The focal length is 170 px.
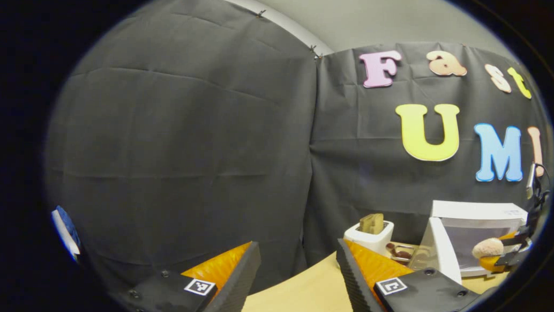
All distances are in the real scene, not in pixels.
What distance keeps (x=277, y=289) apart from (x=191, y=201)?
0.433m

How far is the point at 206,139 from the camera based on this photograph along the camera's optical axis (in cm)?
59.7

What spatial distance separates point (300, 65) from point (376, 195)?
39.94 inches

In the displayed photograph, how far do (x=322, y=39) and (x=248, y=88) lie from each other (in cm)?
242.9

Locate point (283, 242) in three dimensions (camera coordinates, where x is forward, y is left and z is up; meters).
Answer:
(0.778, -0.020, -0.503)

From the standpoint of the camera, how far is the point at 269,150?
777mm

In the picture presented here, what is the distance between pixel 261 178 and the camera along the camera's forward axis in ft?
2.411

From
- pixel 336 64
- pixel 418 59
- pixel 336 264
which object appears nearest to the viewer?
pixel 336 264

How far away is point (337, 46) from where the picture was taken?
7.070 ft

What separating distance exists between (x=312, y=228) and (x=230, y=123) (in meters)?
0.782

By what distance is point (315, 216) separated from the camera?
0.897 meters

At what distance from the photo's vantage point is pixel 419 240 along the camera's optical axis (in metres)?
0.481

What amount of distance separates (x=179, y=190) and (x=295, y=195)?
559 mm

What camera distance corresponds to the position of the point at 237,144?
680 mm

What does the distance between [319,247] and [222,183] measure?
0.714 meters

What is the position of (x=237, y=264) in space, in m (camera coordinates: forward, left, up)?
(0.093, 0.030, -0.082)

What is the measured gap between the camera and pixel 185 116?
0.547 m

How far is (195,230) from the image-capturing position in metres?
0.530

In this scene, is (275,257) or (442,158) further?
(275,257)

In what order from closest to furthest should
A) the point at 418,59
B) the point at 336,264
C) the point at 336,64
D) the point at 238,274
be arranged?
the point at 238,274, the point at 336,264, the point at 418,59, the point at 336,64

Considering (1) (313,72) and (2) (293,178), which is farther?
(1) (313,72)

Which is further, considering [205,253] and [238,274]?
[205,253]

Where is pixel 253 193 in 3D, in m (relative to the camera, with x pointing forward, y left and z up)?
(0.702, 0.103, -0.179)
